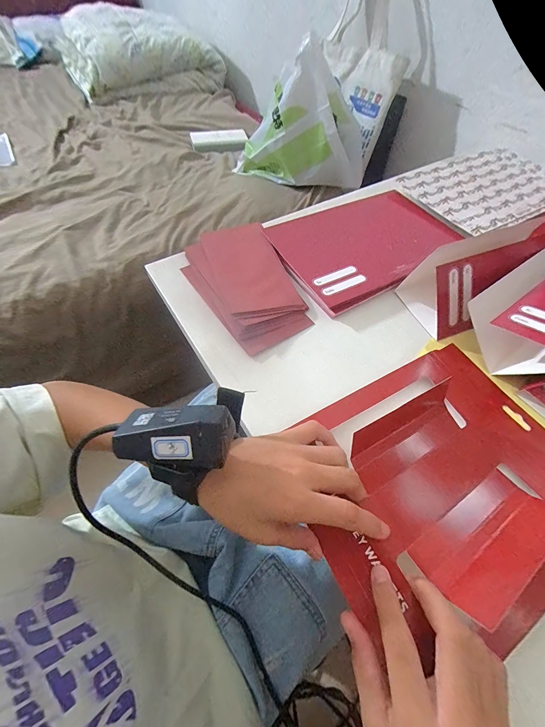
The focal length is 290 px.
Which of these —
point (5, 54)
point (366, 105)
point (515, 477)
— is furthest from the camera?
point (5, 54)

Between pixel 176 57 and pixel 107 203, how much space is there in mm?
714

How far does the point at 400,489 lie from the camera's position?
0.753ft

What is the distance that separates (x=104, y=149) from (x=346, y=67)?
2.275ft

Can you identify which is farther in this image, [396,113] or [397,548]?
[396,113]

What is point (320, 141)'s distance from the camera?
2.087 feet

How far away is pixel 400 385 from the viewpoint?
0.947 ft

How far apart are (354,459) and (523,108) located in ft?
2.636

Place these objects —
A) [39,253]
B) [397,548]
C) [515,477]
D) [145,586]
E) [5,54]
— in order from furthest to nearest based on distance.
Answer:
[5,54]
[39,253]
[145,586]
[515,477]
[397,548]

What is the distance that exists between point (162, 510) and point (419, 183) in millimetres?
624

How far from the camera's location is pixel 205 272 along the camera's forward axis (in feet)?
1.256

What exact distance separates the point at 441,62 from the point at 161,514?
1012mm

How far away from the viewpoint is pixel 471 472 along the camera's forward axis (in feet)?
0.819

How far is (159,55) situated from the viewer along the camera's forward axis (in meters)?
1.026

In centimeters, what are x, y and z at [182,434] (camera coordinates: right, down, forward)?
(-5.2, 4.1, 16.7)

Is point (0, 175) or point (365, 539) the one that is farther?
point (0, 175)

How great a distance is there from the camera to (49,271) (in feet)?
1.820

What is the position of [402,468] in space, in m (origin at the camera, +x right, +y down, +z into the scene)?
(0.108, 0.087, 0.239)

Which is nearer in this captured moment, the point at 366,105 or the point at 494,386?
the point at 494,386

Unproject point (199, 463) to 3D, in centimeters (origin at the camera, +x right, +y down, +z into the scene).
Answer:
(-4.3, 5.9, 17.1)

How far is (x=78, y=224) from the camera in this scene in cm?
63.2

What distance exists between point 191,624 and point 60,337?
1.698 feet

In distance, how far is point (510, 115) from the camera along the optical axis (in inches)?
23.00
